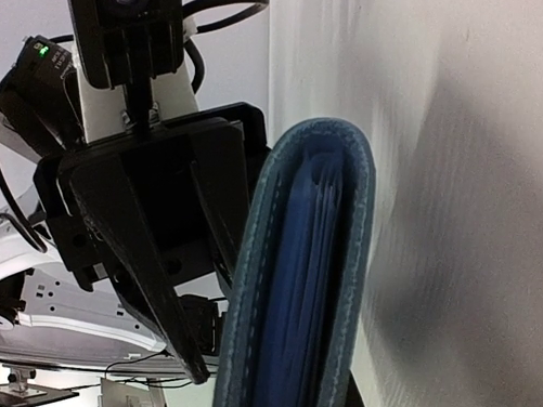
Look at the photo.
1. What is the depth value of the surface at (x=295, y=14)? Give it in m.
I'd say 0.289 meters.
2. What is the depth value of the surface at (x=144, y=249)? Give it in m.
I'd say 0.102 meters.
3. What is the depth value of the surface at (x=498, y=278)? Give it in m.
I'd say 0.064 meters.
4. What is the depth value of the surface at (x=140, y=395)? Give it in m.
I'd say 0.816 meters.
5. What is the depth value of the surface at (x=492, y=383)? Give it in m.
I'd say 0.062 meters.
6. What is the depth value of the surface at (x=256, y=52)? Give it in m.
I'd say 0.553 meters.
